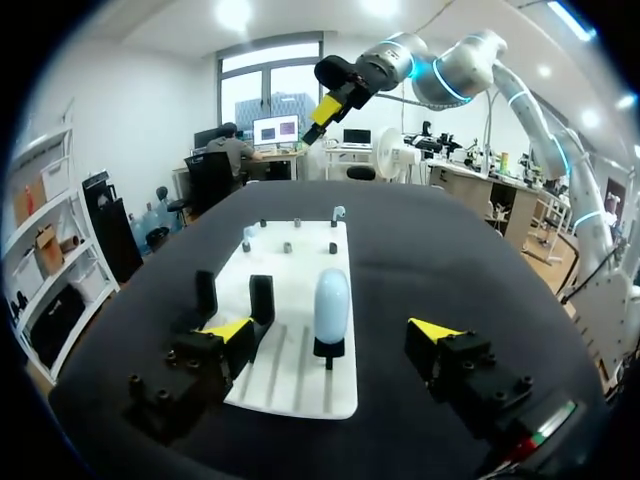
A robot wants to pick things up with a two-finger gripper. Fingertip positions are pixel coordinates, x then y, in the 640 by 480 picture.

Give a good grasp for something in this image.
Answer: [[298, 320], [364, 322]]

